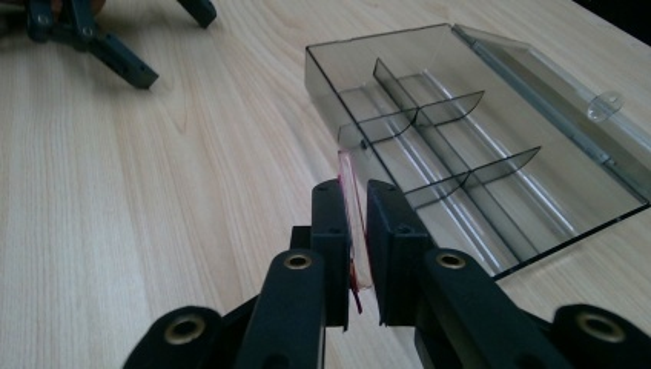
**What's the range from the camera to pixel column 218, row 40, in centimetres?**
30.5 cm

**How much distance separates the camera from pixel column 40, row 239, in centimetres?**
18.4 cm

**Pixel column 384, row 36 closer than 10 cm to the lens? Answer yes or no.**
no

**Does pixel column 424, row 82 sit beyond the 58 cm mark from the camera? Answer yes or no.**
no

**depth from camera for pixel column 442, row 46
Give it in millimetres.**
277 mm

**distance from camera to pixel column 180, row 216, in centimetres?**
19.9 cm

